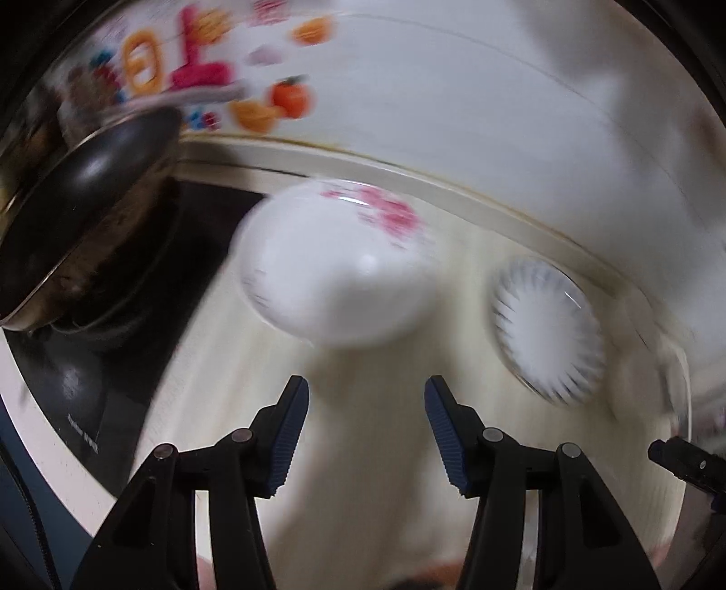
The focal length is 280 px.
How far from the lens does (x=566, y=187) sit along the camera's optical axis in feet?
0.850

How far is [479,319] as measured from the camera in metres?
0.294

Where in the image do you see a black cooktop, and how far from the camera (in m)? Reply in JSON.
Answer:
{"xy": [150, 327], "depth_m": 0.232}

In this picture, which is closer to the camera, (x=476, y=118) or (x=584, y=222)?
(x=476, y=118)

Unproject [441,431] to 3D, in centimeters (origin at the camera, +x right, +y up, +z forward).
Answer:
(2.7, -4.4, 9.1)

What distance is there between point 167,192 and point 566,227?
0.489 metres

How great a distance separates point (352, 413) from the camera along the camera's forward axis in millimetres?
235

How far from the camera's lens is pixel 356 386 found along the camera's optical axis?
247 mm

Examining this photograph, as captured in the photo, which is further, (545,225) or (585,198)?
(545,225)

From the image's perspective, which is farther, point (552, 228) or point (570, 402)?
point (552, 228)

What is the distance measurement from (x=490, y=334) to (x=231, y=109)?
1.475 feet

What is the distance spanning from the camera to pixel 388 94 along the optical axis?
0.240 meters

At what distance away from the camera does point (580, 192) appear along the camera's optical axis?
10.00 inches

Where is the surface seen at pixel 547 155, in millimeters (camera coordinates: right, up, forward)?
(211, 177, 236)

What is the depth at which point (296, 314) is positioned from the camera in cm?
26.9

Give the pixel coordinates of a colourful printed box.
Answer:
(182, 59)

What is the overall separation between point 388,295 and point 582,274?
0.336 metres

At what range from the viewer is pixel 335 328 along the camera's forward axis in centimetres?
26.8

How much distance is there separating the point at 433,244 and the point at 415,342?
131mm
